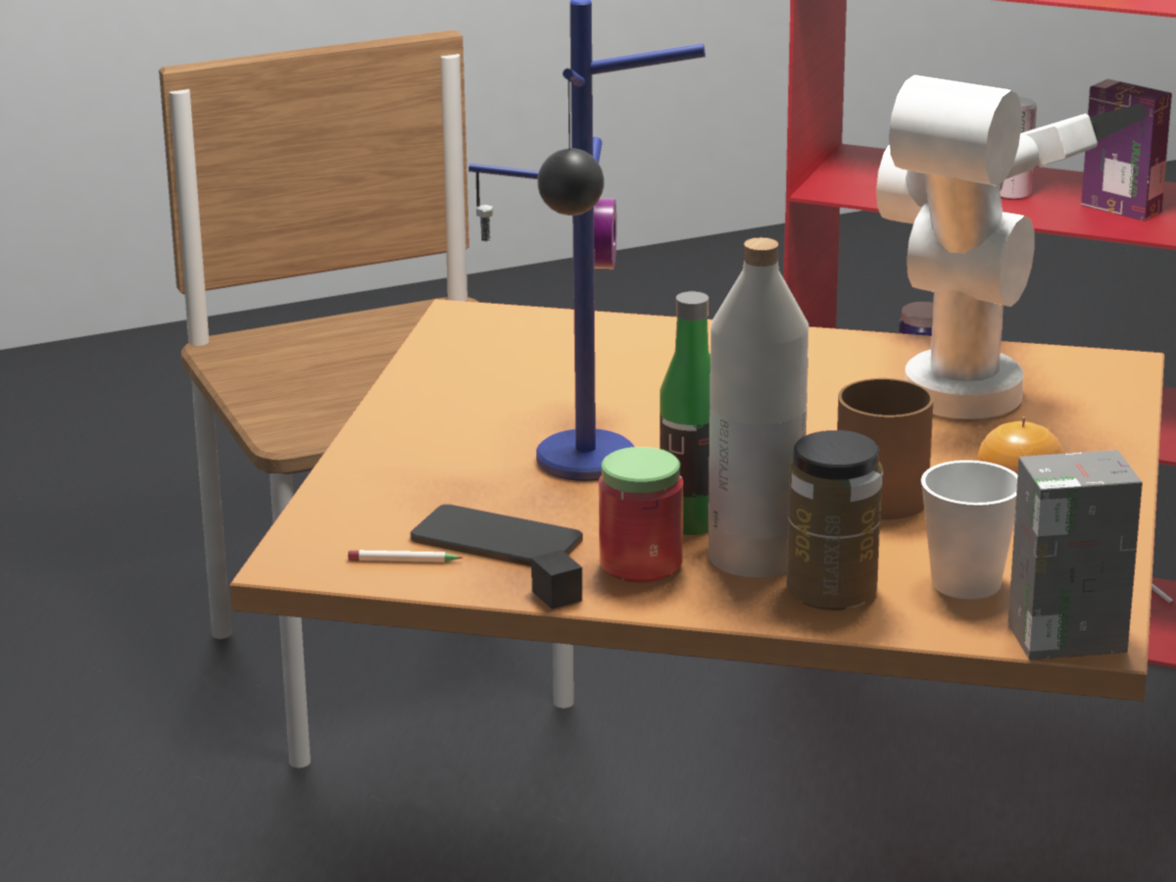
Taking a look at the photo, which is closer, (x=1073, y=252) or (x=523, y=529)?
(x=523, y=529)

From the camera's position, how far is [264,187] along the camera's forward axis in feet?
11.78

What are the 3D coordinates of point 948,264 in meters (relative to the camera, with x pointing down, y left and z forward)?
(-0.180, -0.366, 2.691)

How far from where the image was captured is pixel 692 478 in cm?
248.9

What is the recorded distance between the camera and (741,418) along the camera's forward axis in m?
2.37

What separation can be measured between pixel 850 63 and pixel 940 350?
2.61 meters

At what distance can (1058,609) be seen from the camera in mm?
2274

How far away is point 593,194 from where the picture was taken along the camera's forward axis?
2.41 m

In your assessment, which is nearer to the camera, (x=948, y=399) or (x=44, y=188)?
(x=948, y=399)

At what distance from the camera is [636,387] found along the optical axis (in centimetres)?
282.8

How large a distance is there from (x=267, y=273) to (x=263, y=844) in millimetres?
798

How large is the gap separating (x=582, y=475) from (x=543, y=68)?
2.50 meters

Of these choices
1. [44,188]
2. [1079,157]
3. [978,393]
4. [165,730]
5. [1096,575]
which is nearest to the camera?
[1096,575]

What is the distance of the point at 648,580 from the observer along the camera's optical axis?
2425mm

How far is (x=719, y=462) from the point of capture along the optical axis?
240.6cm

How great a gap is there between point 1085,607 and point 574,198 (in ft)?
1.92

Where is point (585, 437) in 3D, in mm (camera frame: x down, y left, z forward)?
(-3, 2, 2643)

